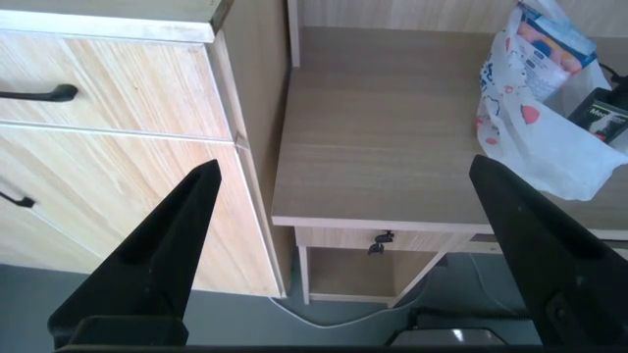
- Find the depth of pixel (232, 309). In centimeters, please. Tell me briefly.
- It's roughly 103.5 cm from the lens.
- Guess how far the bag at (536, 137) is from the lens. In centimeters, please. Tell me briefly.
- Estimated at 43.3 cm.
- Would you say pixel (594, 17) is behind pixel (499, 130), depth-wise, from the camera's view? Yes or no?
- yes
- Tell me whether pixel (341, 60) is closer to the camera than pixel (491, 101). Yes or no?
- no
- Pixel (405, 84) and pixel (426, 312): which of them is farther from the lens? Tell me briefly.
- Pixel (426, 312) is more distant.
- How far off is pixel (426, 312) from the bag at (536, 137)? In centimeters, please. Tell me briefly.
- About 75.8 cm.
